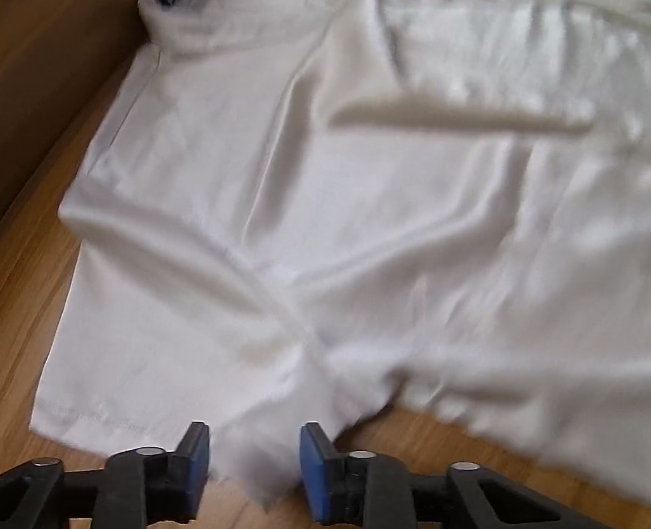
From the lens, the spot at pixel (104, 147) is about 293 millimetres away.
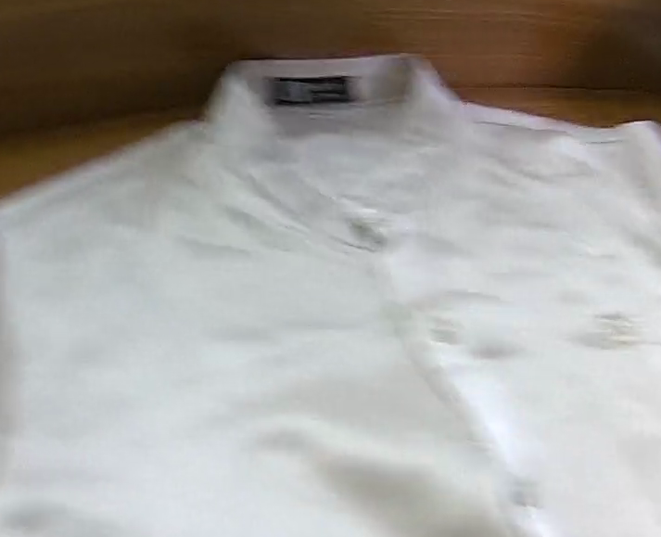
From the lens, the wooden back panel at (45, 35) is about 336 millimetres away.
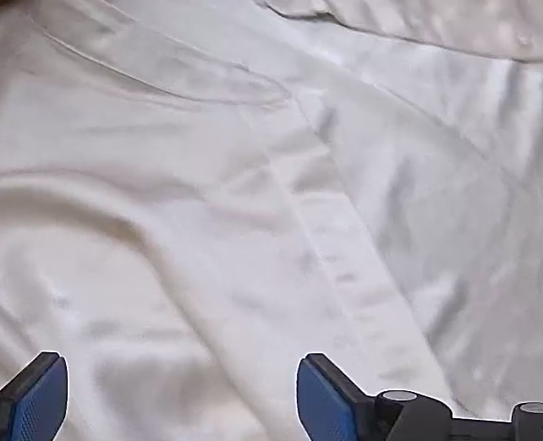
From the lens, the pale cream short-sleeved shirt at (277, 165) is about 312 millimetres away.
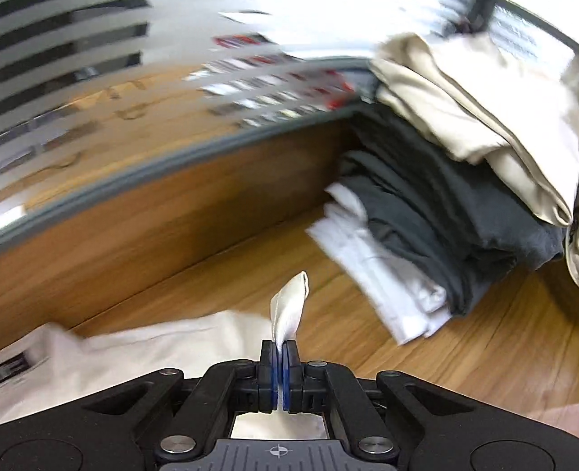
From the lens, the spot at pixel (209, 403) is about 72 millimetres away.
